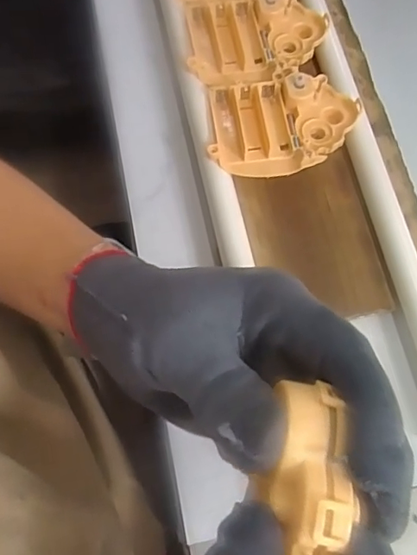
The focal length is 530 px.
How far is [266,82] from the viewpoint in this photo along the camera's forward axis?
0.359 m

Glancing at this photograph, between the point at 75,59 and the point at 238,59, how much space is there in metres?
0.580

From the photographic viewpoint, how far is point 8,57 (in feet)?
2.768

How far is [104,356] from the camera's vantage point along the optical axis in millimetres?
223

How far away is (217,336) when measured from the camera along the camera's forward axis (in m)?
0.182

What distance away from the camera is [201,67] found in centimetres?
36.6

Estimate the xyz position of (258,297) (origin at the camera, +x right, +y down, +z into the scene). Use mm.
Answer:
(19, 7, 191)

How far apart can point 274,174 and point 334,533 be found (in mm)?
243

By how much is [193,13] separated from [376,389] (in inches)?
12.87

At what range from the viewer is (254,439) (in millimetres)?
151

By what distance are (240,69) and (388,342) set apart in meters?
0.214

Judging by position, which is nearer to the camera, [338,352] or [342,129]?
[338,352]

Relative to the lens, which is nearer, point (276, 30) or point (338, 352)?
point (338, 352)

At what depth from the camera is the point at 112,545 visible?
244 millimetres

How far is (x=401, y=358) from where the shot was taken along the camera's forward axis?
1.094 feet

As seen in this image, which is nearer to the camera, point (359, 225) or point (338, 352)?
point (338, 352)

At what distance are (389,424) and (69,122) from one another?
37.56 inches

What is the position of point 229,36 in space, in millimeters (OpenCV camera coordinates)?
(16, -176, 374)

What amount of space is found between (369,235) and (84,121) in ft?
2.516

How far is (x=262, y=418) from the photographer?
15.5cm

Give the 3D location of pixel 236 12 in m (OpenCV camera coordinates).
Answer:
(0.021, -0.196, 0.377)
